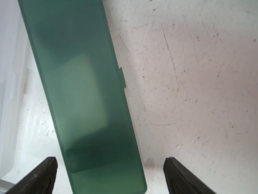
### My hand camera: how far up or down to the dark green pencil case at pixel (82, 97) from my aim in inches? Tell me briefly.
1.7 inches up.

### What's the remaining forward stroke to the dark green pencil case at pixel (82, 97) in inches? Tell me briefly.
Still 1.2 inches.

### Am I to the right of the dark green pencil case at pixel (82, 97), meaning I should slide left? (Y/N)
Y.

